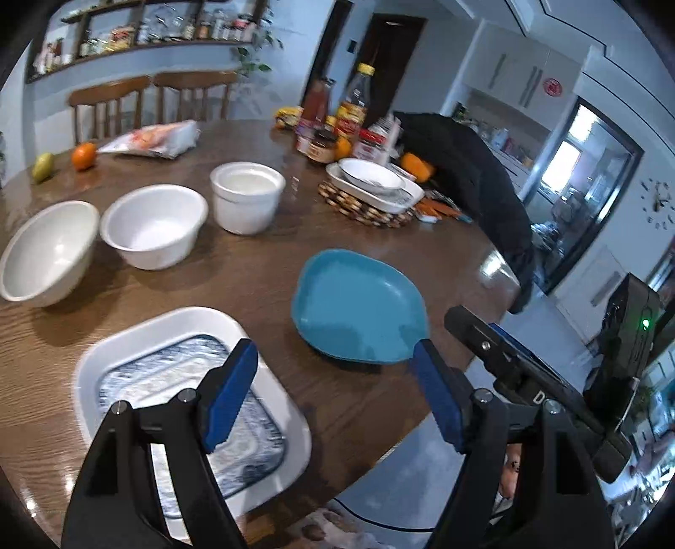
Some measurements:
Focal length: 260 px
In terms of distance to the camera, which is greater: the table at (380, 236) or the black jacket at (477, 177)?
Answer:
The black jacket sits farther back.
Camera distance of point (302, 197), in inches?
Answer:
Depth: 15.7 in.
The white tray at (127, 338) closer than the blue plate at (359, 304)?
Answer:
yes
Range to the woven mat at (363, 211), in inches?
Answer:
Its depth is about 15.0 in.
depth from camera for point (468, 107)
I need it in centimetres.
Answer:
209.9 cm, roughly.
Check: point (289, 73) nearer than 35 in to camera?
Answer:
no
